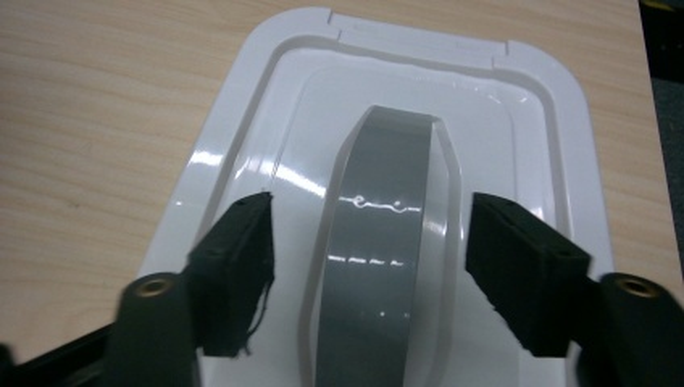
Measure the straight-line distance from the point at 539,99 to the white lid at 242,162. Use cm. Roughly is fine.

14 cm

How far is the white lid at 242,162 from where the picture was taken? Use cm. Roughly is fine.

16 cm

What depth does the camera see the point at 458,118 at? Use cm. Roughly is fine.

16 cm

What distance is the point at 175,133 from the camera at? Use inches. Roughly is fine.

6 in

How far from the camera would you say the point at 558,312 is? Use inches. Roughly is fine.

3 in

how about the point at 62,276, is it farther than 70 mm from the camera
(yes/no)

yes

